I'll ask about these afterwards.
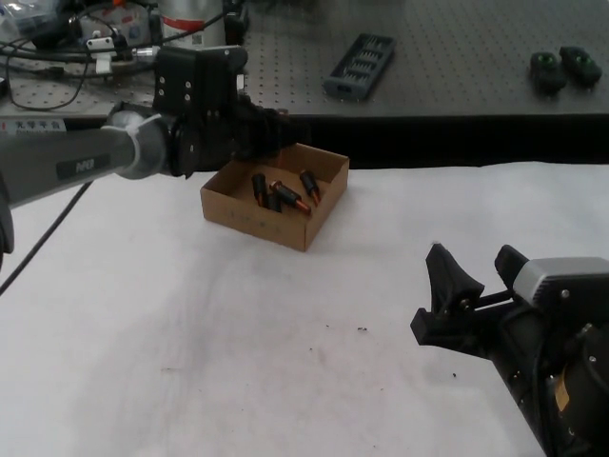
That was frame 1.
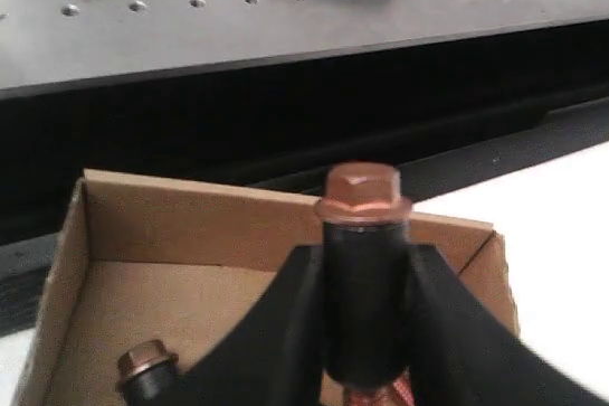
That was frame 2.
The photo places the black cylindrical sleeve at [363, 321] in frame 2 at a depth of 10.5 centimeters.
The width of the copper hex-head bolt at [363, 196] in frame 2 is 1.5 centimeters.
